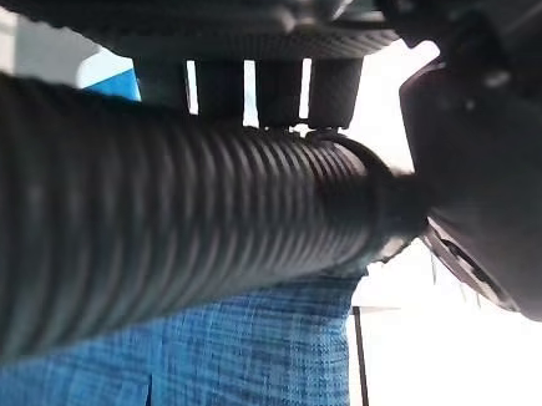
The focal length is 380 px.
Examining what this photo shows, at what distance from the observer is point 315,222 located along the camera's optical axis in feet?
0.209

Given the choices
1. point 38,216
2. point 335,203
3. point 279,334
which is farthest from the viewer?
point 279,334

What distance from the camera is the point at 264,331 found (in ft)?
0.431

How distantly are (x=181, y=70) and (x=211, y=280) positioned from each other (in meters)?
0.074

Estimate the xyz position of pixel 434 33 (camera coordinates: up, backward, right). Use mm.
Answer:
(28, -61, 26)

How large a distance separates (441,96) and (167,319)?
4.84 inches

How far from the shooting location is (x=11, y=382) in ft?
0.623

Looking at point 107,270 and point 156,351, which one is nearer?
point 107,270

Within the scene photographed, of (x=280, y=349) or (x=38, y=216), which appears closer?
(x=38, y=216)

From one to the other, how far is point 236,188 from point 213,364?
10.8cm

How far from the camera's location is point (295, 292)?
12.5 cm

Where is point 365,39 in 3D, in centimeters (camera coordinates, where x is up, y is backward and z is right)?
(3.4, -7.7, 1.9)

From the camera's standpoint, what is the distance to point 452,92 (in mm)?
64

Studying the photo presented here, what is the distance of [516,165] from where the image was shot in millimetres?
63

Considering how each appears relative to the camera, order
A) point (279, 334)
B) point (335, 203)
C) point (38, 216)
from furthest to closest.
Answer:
point (279, 334)
point (335, 203)
point (38, 216)

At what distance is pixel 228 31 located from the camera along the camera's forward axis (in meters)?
0.067

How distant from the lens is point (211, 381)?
0.460 feet

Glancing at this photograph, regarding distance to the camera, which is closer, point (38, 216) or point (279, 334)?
point (38, 216)

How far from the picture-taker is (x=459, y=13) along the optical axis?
5.7 cm

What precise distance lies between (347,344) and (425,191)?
6.6 centimetres

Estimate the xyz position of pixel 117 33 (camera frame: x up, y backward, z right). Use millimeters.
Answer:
(29, -63, -26)
